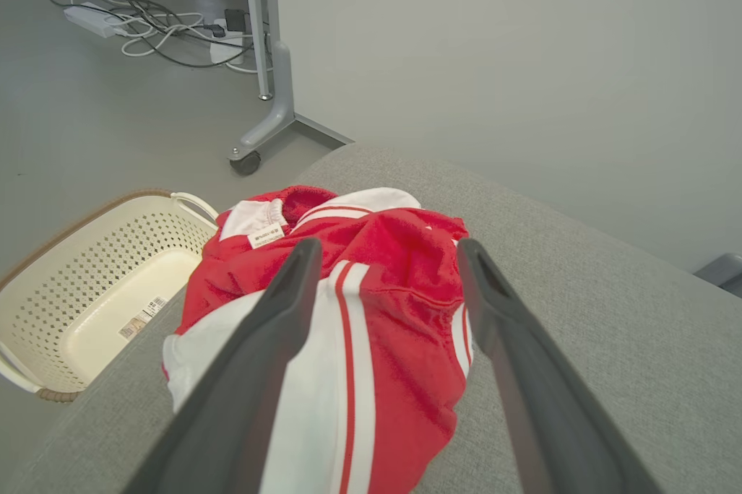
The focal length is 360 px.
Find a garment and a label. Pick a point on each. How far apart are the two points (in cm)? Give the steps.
Garment: at (375, 379), depth ≈ 17.4 cm
Label: at (269, 235), depth ≈ 28.3 cm
Offset in the image plane ≈ 11.5 cm
Depth offset = 28.3 − 17.4 = 10.9 cm
Distance = √(offset in the image plane² + depth offset²) = √(11.5² + 10.9²) = 15.8 cm
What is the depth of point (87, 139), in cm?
87.9
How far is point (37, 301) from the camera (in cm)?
50.7
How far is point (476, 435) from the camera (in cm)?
23.8
